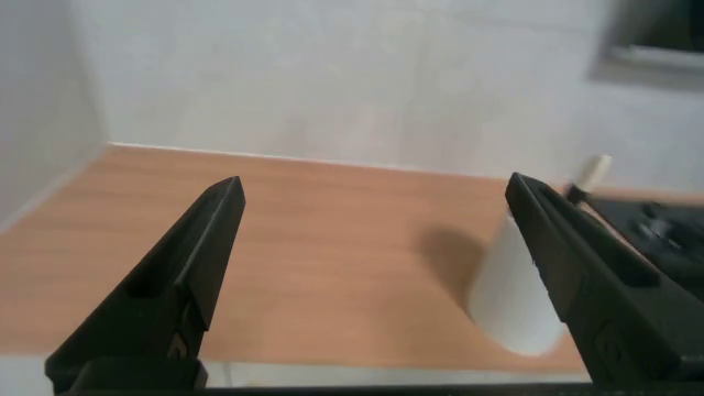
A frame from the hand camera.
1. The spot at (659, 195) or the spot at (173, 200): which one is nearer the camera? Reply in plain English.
Closer: the spot at (173, 200)
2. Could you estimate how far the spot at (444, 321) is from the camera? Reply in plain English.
It's 56.2cm away.
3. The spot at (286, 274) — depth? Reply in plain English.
I'd estimate 60.7cm.
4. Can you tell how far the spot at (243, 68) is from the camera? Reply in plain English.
Its depth is about 84.2cm.
